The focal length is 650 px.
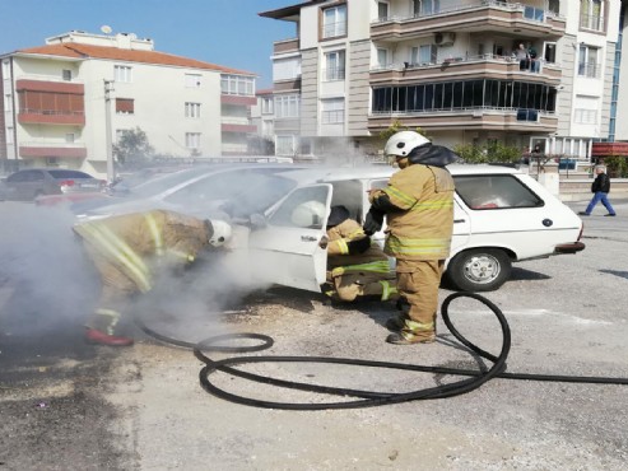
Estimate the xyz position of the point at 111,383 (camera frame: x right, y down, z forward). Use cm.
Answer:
(-137, 101, 447)

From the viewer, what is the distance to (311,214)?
6.27 metres

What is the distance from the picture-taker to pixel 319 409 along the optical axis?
13.1ft

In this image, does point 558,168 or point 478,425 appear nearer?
point 478,425

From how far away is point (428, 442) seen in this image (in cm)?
357

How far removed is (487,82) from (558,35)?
606 cm

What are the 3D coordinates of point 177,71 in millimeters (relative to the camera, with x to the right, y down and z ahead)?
(-4023, -4846, 19378)

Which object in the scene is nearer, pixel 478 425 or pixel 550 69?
pixel 478 425

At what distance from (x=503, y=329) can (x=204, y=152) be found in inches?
458

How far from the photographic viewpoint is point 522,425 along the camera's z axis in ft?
12.4

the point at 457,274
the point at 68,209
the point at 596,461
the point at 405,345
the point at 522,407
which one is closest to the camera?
the point at 596,461

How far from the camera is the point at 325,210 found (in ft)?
20.6

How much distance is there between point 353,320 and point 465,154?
88.4ft

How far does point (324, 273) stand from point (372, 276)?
56cm

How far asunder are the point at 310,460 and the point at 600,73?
4245cm

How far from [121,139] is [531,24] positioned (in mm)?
25297

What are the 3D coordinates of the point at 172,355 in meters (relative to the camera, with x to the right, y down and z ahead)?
(-1.09, 0.93, 5.05)

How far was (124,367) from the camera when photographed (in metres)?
4.80

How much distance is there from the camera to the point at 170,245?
5.38m

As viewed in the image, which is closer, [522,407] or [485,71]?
[522,407]

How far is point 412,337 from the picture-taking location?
5294mm

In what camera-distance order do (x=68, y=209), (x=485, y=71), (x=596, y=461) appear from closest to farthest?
(x=596, y=461), (x=68, y=209), (x=485, y=71)

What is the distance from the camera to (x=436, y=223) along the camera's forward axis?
515 centimetres
